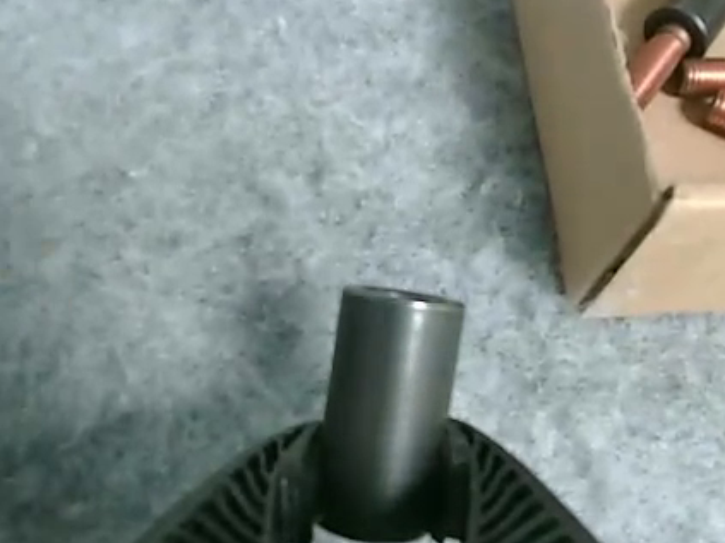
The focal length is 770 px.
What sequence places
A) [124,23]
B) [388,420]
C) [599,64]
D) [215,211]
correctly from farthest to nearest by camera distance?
[124,23], [215,211], [599,64], [388,420]

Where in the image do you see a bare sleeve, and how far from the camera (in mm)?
(389, 401), 113 mm

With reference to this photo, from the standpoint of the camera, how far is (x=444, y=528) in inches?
4.49

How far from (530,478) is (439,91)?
11.5cm

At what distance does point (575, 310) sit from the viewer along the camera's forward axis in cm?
16.9

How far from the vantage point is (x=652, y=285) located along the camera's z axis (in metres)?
0.155

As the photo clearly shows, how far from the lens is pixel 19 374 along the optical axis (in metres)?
0.154

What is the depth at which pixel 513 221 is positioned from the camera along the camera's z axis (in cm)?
17.9

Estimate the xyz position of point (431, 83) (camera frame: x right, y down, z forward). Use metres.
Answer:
(0.017, -0.047, 0.195)

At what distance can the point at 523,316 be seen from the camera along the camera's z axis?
6.59 inches

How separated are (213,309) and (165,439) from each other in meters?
0.028

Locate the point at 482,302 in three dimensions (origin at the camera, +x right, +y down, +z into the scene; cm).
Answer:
(2.6, 0.7, 16.8)

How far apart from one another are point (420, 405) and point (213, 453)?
5.2 cm

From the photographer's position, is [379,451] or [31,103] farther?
[31,103]

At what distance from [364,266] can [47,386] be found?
0.219ft

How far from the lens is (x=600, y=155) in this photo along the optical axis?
0.151 meters

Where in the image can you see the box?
[587,110]

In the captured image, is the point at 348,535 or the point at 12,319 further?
the point at 12,319

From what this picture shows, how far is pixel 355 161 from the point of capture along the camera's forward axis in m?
0.181
